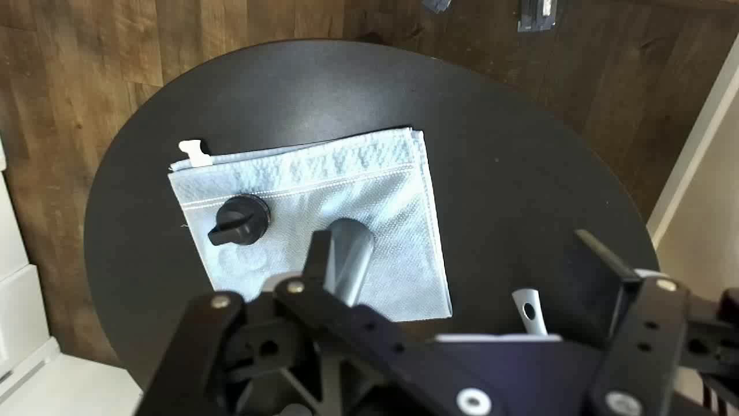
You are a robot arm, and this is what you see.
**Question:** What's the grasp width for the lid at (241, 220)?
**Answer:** Approximately 7.3 centimetres.

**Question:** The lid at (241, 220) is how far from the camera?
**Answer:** The lid at (241, 220) sits about 57.8 centimetres away.

